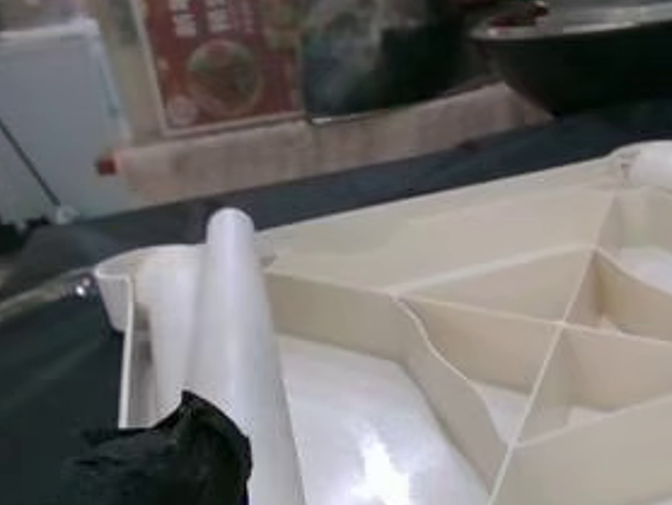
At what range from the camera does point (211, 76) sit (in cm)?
127.0

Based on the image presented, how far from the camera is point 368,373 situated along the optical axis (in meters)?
0.450

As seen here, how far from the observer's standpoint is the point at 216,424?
0.326 feet

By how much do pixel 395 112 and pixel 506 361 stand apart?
86.6cm

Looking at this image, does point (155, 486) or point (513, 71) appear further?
point (513, 71)

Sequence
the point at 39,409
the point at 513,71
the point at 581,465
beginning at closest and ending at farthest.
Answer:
the point at 581,465, the point at 39,409, the point at 513,71

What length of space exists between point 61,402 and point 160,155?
0.769 metres

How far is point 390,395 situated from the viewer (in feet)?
1.386

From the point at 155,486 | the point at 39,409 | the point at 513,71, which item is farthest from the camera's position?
the point at 513,71

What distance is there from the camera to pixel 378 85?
4.104ft

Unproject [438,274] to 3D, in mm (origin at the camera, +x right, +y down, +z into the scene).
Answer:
(61, 13, 571)

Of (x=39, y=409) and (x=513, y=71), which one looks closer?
(x=39, y=409)

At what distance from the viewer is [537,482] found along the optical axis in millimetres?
308

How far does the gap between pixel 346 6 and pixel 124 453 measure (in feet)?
3.904

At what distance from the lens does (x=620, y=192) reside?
574 millimetres

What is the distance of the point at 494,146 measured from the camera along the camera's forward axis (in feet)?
2.871

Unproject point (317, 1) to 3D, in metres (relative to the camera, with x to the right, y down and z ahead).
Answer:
(-0.017, -0.302, 1.237)

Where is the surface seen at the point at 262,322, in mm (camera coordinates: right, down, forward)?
(-29, 30, 417)

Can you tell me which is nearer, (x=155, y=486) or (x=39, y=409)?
(x=155, y=486)

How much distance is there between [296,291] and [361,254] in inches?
3.15

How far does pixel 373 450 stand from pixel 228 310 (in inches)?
3.53

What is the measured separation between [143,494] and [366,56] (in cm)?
119.2

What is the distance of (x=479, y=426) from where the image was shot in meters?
0.348
